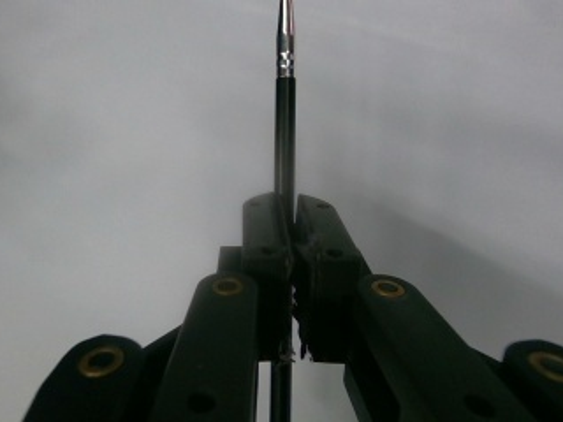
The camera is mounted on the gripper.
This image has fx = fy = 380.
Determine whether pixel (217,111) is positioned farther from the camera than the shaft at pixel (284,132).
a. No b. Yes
b
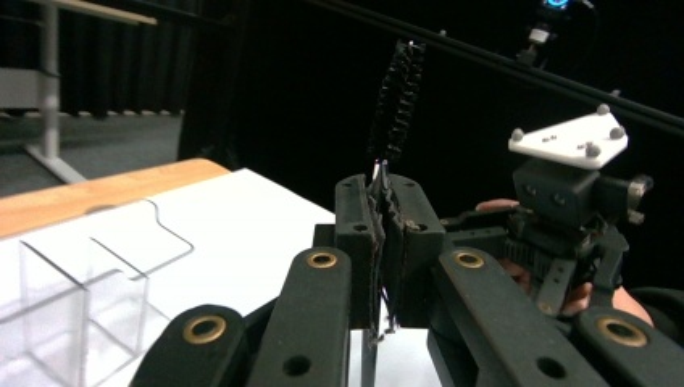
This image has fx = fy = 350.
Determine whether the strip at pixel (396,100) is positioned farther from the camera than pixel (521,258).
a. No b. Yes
a
